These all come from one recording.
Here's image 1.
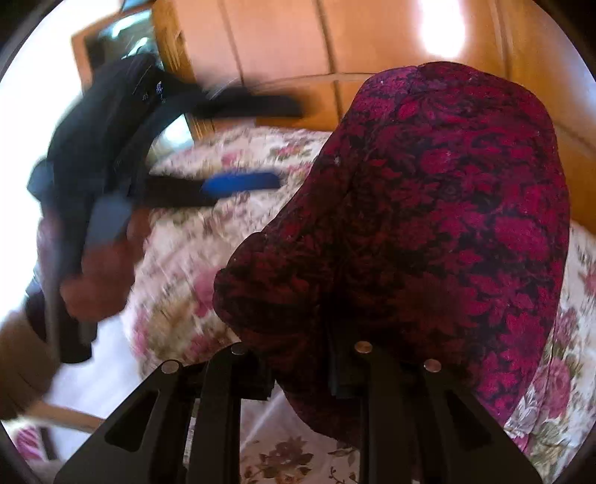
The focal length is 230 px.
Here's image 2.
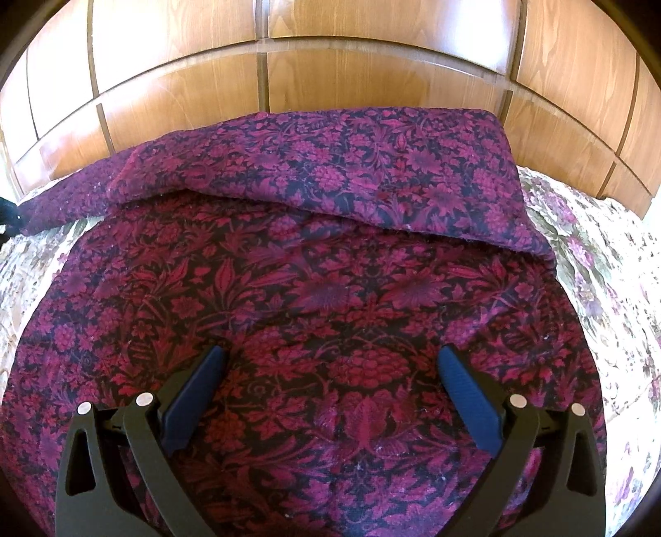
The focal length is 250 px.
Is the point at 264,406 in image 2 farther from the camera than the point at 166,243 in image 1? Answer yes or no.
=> no
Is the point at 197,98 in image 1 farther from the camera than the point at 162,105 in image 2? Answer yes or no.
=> no
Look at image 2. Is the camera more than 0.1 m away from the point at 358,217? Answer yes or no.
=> yes
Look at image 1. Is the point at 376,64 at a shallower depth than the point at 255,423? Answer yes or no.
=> no
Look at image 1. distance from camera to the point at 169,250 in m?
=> 0.279 m
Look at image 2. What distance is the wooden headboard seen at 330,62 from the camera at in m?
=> 0.266 m
